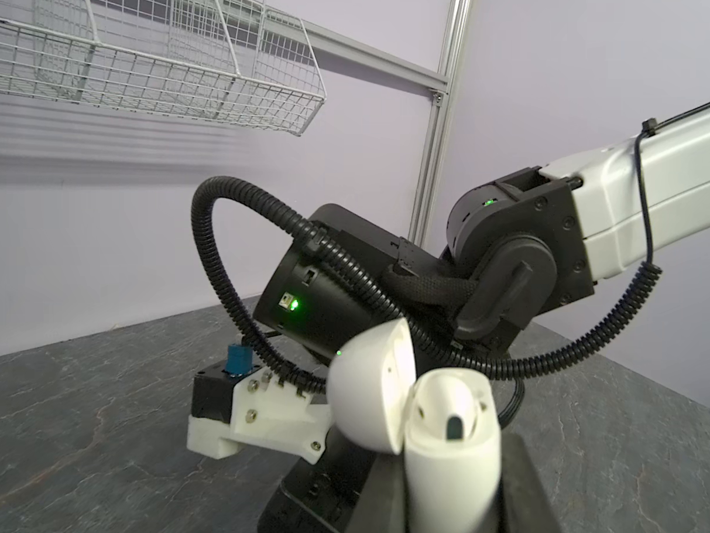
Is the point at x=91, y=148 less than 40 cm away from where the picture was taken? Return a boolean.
False

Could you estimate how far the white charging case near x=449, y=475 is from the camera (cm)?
Approximately 7.6 cm

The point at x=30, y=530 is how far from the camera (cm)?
Approximately 34.0 cm

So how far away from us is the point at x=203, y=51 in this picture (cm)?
Approximately 53.1 cm

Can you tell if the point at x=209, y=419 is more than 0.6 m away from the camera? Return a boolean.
False

